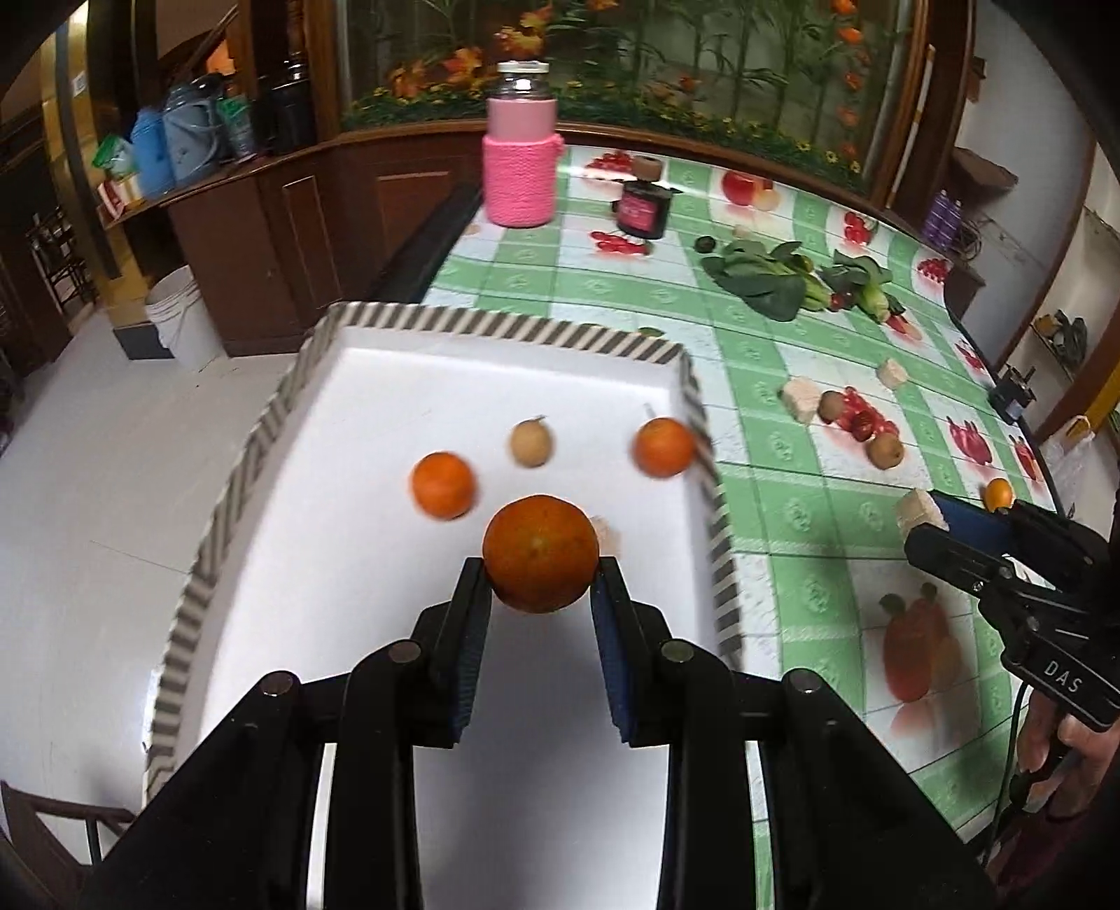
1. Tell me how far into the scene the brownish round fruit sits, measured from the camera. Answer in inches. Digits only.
8.4
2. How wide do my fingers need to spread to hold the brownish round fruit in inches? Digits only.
0.9
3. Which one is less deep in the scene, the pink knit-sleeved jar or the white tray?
white tray
